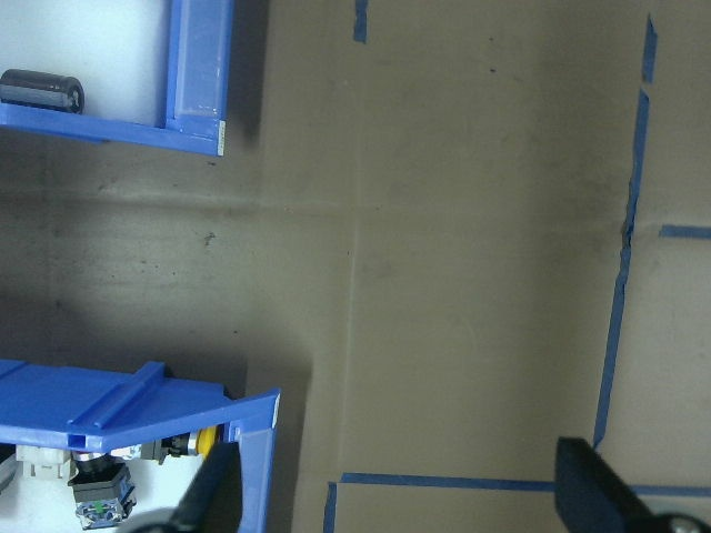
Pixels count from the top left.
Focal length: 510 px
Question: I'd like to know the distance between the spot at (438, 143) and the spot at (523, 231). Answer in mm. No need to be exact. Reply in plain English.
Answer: My estimate is 104 mm.

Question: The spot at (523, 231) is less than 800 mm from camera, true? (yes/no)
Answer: yes

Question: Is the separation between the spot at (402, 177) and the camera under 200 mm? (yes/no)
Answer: no

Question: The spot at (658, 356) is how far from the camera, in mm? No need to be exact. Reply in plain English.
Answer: 456 mm, roughly.

